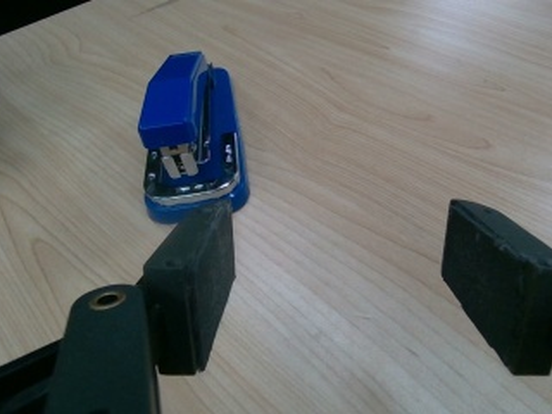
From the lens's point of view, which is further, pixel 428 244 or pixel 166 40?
pixel 166 40

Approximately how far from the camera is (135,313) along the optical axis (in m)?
0.064

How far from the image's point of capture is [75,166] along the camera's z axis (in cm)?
25.3

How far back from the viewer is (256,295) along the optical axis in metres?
0.181

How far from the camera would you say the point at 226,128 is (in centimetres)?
23.5

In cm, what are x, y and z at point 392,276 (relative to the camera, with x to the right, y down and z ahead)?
(5.7, 3.4, 17.8)

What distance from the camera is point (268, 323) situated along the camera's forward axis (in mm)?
172

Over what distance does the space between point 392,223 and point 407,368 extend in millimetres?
75

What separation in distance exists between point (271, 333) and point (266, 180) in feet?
0.305

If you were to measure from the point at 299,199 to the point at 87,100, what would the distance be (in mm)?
193

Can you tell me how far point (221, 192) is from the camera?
20.6cm

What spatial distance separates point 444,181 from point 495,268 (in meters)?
0.148

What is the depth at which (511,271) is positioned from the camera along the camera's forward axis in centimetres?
7.0

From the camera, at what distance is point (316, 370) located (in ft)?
0.515

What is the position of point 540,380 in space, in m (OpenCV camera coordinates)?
(0.107, 0.070, 0.142)

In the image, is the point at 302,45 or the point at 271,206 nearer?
the point at 271,206

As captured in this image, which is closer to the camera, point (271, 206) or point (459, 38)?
point (271, 206)
